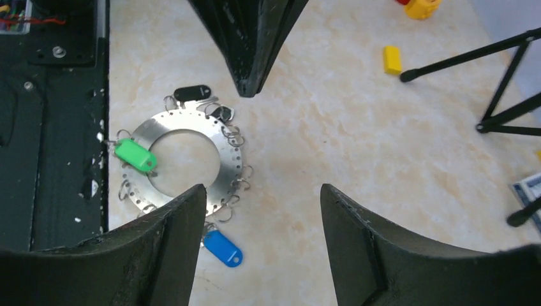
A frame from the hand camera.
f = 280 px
The green-tagged key at pixel (130, 152) is approximately 23 millimeters in width.
Physically, the green-tagged key at pixel (130, 152) is about 50 millimeters in length.
The camera is separated from the black tag at pixel (198, 92) by 367 millimeters.
The blue-tagged key at pixel (219, 245) and the black tag at pixel (198, 92) are 197 millimeters apart.
